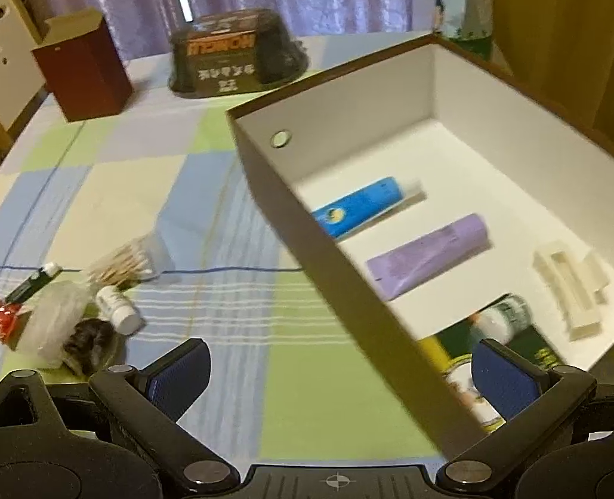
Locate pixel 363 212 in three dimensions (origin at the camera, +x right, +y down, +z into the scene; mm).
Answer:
(54, -35, 423)

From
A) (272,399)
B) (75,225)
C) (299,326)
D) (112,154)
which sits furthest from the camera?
(112,154)

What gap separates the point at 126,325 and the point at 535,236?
0.399m

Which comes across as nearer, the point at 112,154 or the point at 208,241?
the point at 208,241

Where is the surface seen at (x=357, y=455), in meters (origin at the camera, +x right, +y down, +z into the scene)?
(0.035, 0.152, 0.304)

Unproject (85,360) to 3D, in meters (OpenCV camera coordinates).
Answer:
(-0.199, 0.099, 0.356)

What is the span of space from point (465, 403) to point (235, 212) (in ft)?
1.090

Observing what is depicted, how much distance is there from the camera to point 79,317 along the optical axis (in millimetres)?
386

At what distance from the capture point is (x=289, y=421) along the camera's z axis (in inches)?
12.94

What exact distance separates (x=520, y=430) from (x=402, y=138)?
0.475 m

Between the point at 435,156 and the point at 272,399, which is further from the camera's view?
the point at 435,156

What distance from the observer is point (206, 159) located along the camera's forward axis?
53.1 cm

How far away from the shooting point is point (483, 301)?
0.365 metres

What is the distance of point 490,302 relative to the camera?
36.3cm

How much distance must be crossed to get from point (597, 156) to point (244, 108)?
0.318 m

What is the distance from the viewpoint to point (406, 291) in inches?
15.02

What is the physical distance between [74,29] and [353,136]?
44.2 cm

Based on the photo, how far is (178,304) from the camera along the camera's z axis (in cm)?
41.1

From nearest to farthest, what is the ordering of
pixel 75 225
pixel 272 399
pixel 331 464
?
pixel 331 464 → pixel 272 399 → pixel 75 225

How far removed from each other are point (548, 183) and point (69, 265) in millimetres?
521

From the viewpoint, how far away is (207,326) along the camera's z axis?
391 millimetres

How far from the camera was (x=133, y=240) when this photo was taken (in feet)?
1.487

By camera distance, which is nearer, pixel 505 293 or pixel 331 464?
pixel 331 464
